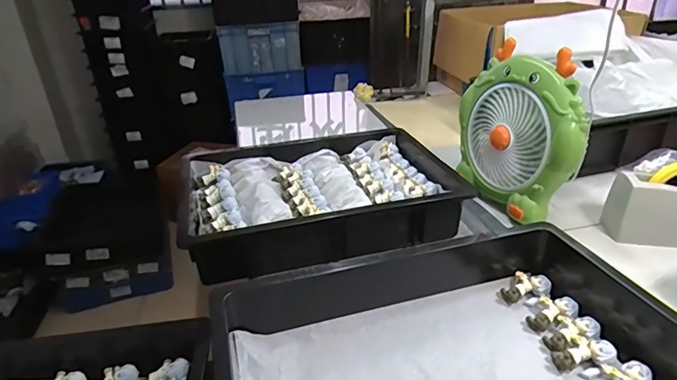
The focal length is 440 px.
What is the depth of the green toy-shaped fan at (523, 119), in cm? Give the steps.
Opposite edges: (514, 40), (514, 221)
Physical size ≈ 30.5 cm
Size in pixels = 221 − 40 = 181 px
Distance from the camera = focal length × physical size / size in pixels = 440 × 30.5 / 181 = 74.1 cm
